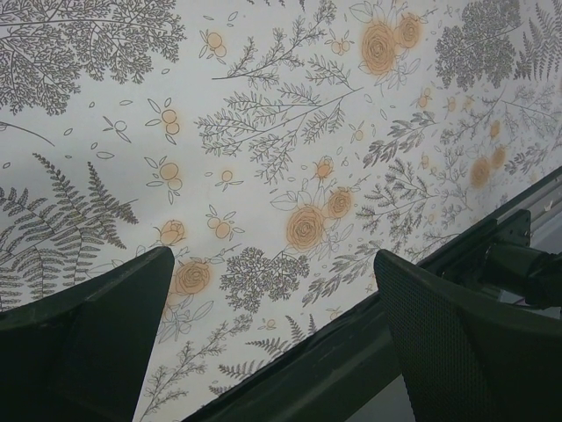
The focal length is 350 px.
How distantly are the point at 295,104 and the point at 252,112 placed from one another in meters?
0.039

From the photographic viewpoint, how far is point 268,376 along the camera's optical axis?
320 millimetres

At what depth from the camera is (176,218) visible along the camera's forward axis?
24.6cm

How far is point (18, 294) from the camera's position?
0.681ft

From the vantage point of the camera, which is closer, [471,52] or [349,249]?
[349,249]

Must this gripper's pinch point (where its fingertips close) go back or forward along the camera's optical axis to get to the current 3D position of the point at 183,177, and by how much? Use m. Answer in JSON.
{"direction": "forward", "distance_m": 0.093}

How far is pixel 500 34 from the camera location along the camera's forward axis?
38.3 centimetres

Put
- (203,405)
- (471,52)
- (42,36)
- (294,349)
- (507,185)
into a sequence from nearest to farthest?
1. (42,36)
2. (203,405)
3. (294,349)
4. (471,52)
5. (507,185)

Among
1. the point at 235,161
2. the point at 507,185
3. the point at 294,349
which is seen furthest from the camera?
the point at 507,185

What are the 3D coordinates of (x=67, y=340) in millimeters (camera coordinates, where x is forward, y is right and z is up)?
(76, -46, -28)

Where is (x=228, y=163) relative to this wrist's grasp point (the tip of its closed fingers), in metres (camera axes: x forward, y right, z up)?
(0.107, -0.032, 0.056)

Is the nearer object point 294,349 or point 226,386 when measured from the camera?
point 226,386

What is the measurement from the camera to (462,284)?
0.441 metres

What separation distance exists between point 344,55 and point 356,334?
0.902 ft

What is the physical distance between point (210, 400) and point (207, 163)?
0.202 meters

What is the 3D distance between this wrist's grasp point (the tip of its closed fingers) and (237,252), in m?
0.130

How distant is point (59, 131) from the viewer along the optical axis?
200mm

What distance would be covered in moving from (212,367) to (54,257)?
0.152 metres

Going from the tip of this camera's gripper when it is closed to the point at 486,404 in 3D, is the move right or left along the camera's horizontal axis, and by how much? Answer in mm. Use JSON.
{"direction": "right", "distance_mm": 46}

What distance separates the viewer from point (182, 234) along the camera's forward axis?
251 mm

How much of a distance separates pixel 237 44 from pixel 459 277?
1.255 ft

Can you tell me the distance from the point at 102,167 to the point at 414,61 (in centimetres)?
29.1

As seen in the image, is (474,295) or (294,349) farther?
(294,349)

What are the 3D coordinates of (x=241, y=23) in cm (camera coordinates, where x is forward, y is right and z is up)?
(23.9, -2.3, 13.3)

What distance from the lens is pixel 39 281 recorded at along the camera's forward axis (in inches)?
8.34

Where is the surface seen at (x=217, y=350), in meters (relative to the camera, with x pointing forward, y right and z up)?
(0.287, -0.047, -0.114)

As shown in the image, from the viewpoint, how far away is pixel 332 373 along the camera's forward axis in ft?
1.192
